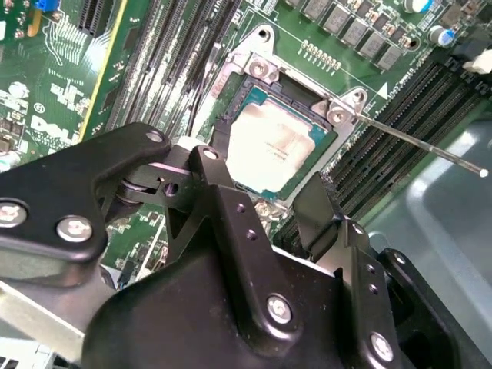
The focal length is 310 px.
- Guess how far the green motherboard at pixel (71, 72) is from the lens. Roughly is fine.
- 0.15 m
